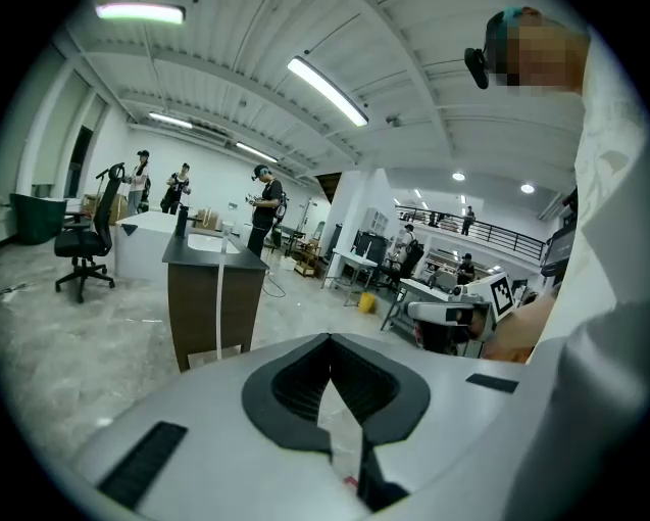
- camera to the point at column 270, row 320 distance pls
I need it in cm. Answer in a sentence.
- Along the camera's viewing axis, the point at column 270, row 320 is 149.8 cm out.
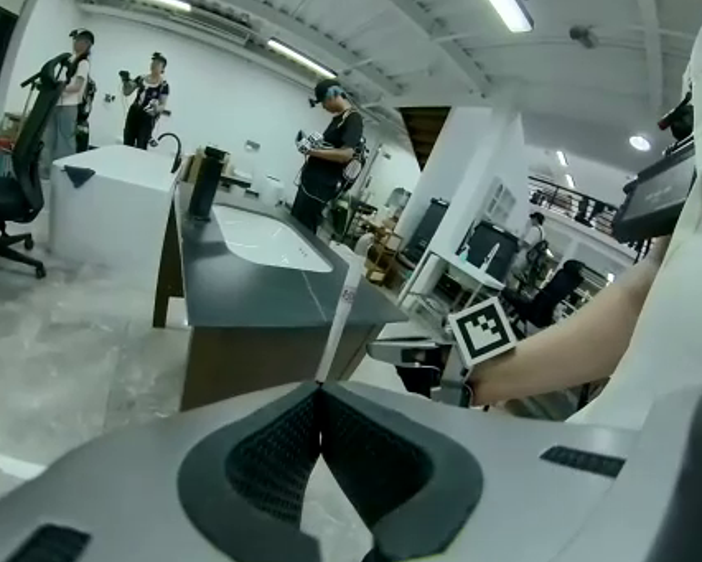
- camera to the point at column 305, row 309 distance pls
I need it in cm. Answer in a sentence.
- Along the camera's viewing axis, the point at column 305, row 309 is 41.9 cm out.
